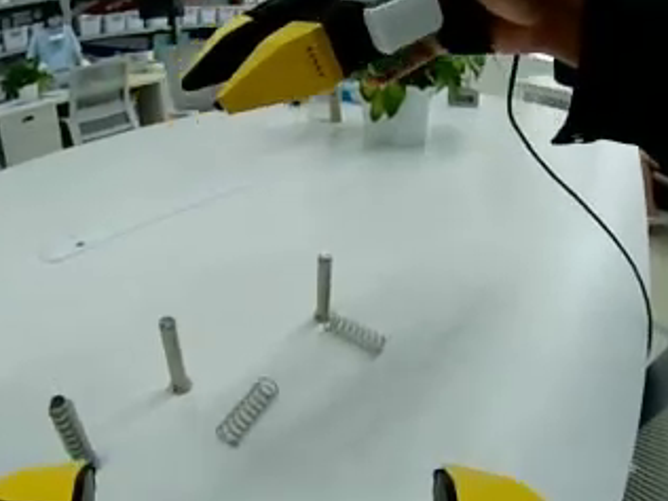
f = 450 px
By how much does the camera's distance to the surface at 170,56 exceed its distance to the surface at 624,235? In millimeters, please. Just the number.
1389
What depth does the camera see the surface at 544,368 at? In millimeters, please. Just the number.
316
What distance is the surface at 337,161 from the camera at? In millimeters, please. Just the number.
791
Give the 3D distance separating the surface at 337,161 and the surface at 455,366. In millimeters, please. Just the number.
538
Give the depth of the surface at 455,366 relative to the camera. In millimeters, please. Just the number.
320
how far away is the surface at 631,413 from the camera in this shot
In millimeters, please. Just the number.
267
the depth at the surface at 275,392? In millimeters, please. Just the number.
288
